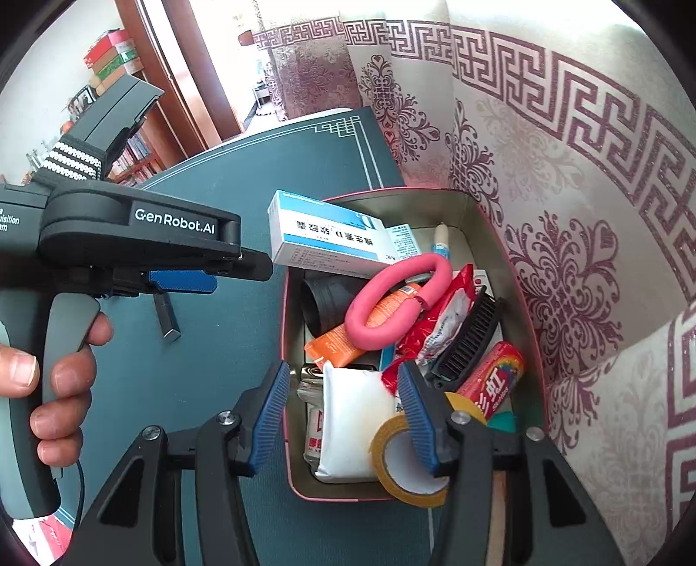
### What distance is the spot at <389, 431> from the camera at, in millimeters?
It's roughly 130 mm from the lens.

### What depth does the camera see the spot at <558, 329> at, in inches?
That's 5.8 in.

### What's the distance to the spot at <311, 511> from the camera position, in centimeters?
Looks like 17.3 cm.

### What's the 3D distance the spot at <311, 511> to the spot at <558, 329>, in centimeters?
~24.2 cm

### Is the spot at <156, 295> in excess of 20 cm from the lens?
Yes

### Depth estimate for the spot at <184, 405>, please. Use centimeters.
23.3 cm or so.

